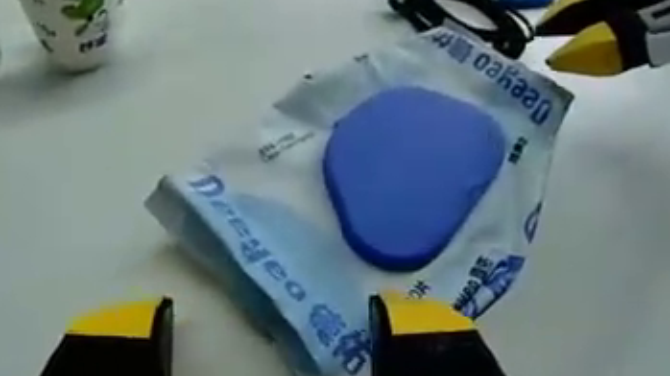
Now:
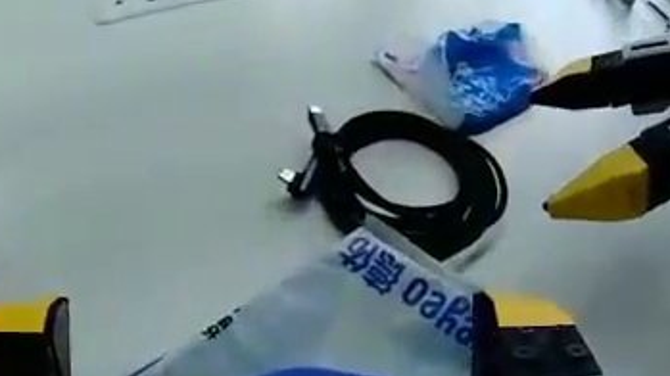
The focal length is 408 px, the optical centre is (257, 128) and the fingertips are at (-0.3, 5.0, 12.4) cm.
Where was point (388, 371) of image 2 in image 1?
[476, 103]
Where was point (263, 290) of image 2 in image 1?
[384, 47]
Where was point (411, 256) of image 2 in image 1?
[477, 42]
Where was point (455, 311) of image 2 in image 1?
[510, 73]
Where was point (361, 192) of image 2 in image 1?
[438, 11]
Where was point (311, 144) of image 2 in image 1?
out of view
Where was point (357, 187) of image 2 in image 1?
[435, 7]
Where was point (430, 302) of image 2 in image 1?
[492, 68]
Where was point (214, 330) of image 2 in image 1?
[359, 58]
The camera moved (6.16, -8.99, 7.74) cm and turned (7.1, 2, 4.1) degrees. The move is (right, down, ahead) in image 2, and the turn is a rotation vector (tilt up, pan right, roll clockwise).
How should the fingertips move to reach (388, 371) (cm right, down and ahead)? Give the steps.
In image 1: (476, 103)
Lens distortion: too large to triangulate
Depth ~ 13.4 cm
Right of the camera ~ 5.2 cm
Down from the camera ~ 9.6 cm
From the fingertips = (right, down, depth) - fingertips = (5.2, 9.6, 13.4) - (-0.3, 5.0, 12.4) = (5.5, 4.6, 1.0) cm
Is that point where the fingertips would close? no
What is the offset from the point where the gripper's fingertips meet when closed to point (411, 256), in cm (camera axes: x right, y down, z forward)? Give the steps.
In image 1: (477, 42)
Lens distortion: too large to triangulate
Depth ~ 16.0 cm
Right of the camera ~ 6.6 cm
Down from the camera ~ 5.5 cm
From the fingertips = (right, down, depth) - fingertips = (6.6, 5.5, 16.0) - (-0.3, 5.0, 12.4) = (6.9, 0.5, 3.6) cm
Is that point where the fingertips would close? no
